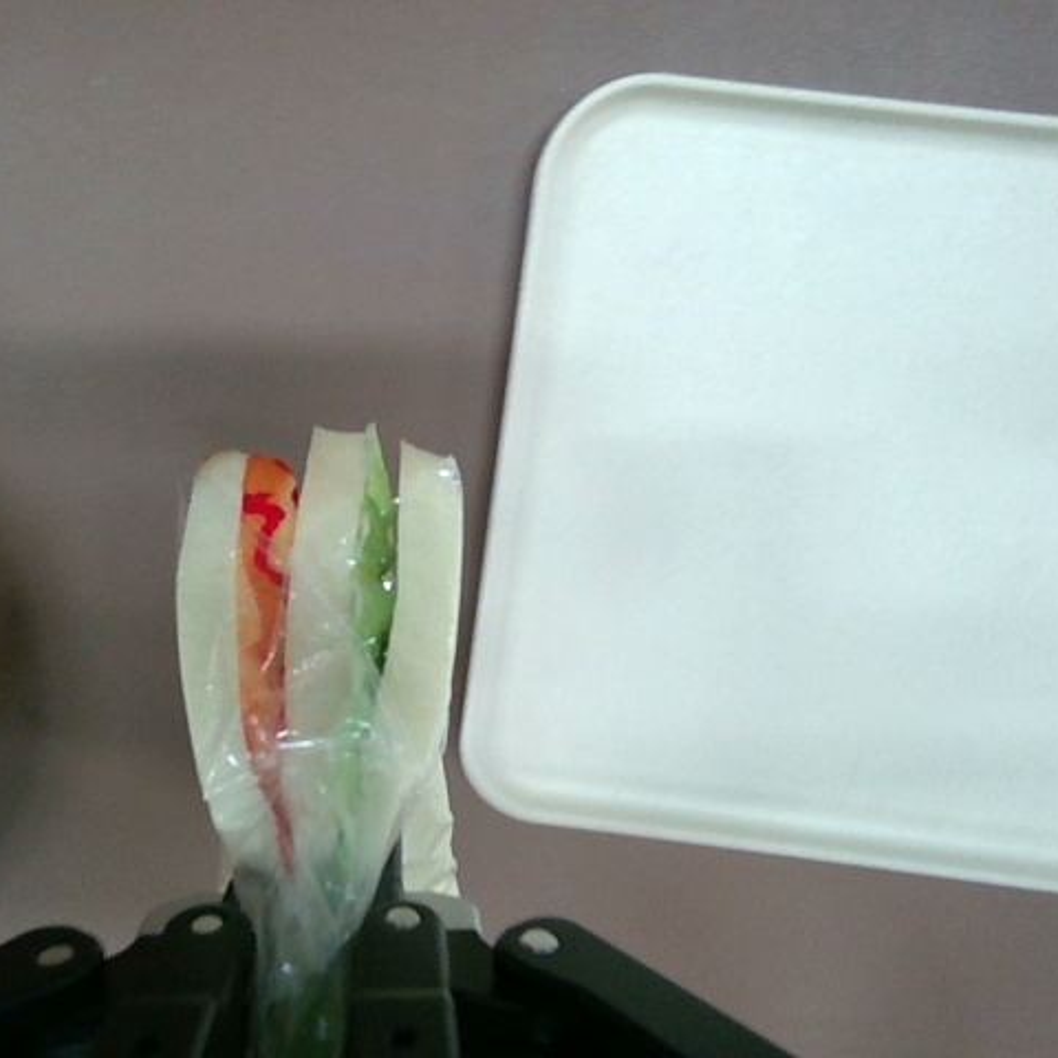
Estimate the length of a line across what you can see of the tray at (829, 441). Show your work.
Real size ≈ 27.4 cm
Opposite edges: (796, 855), (875, 101)
Apparent size = √((875 − 796)² + (855 − 101)²) = 758 px
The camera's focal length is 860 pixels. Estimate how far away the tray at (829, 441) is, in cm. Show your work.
Distance = focal length × real size ÷ apparent size = 860 × 27.4 ÷ 758 = 31.1 cm
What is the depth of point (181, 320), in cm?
30.0
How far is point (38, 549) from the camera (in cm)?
33.1
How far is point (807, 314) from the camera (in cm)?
28.3
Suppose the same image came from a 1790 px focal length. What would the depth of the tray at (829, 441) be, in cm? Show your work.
Distance = focal length × real size ÷ apparent size = 1790 × 27.4 ÷ 758 = 64.7 cm
